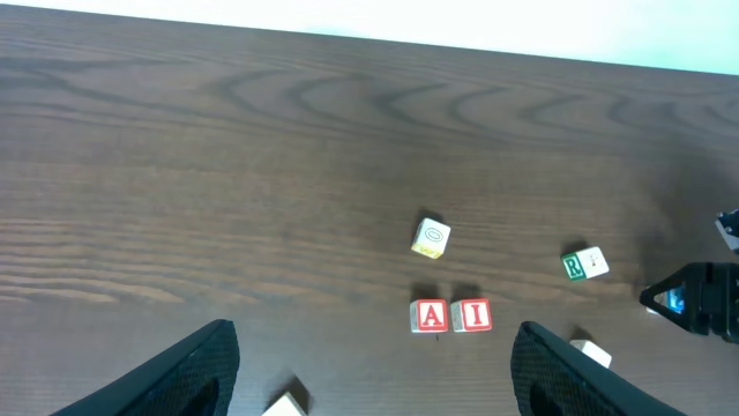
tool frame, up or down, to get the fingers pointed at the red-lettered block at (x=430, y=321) It's down in the gripper's frame.
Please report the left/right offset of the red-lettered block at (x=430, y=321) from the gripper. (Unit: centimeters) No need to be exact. About 6 cm to the right, I think.
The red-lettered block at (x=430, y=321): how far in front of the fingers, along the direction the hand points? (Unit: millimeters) Approximately 207 mm.
